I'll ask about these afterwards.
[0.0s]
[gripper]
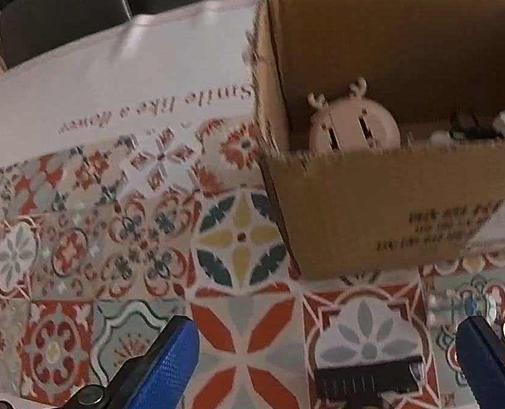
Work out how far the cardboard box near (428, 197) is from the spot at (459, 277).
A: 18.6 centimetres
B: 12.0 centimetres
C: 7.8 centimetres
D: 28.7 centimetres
B: 12.0 centimetres
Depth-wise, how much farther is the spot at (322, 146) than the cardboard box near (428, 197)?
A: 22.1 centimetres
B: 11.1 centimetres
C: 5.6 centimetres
B: 11.1 centimetres
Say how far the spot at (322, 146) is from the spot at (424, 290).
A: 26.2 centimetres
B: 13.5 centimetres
B: 13.5 centimetres
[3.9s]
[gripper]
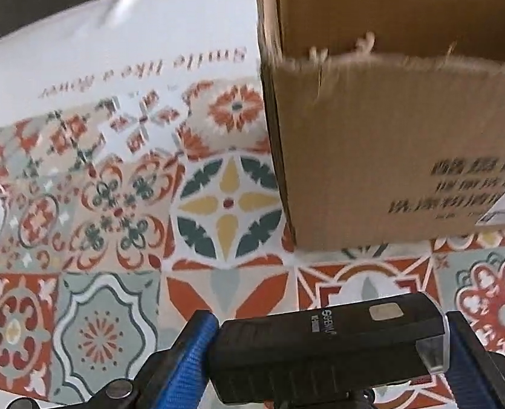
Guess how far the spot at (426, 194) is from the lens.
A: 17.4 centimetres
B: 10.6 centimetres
A: 17.4 centimetres
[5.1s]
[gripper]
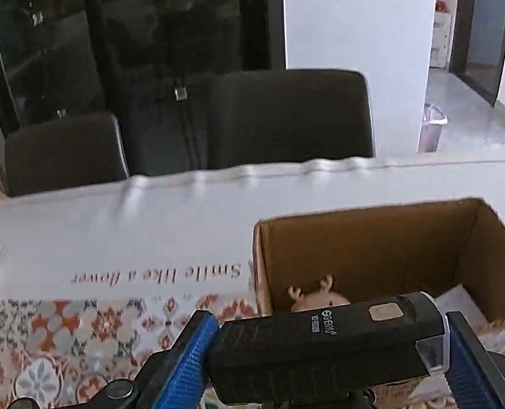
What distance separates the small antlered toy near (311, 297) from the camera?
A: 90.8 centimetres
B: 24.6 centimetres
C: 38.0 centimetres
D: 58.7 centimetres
C: 38.0 centimetres
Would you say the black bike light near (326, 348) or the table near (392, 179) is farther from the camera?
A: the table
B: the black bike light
A: the table
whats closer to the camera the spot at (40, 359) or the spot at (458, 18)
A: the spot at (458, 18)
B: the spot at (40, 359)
B: the spot at (40, 359)
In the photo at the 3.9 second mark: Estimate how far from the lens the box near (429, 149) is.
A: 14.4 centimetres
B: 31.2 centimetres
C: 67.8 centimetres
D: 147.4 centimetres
A: 14.4 centimetres
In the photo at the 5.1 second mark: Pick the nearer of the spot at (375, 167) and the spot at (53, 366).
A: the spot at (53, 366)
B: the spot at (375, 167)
A: the spot at (53, 366)
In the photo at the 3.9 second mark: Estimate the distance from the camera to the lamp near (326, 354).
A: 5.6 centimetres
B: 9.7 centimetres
B: 9.7 centimetres
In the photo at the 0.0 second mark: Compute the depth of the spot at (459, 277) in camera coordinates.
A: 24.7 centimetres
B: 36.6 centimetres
A: 24.7 centimetres
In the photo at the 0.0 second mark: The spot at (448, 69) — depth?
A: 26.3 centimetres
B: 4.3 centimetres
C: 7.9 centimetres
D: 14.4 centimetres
A: 26.3 centimetres
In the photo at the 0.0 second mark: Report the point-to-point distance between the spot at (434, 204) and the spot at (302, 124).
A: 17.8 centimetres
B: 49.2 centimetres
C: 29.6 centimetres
A: 17.8 centimetres
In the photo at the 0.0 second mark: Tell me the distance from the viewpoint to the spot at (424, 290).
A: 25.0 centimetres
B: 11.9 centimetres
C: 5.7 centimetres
A: 25.0 centimetres
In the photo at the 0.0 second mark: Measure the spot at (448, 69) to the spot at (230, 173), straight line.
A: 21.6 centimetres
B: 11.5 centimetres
A: 21.6 centimetres
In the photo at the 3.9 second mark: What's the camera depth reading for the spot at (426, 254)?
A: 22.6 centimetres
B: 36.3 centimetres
A: 22.6 centimetres
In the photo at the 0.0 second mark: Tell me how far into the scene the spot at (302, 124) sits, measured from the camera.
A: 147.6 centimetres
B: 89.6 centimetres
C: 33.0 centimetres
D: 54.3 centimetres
C: 33.0 centimetres
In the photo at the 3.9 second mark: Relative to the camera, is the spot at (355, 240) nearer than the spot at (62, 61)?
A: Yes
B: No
A: Yes
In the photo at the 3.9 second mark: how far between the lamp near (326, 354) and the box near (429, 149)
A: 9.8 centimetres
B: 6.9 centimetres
A: 9.8 centimetres
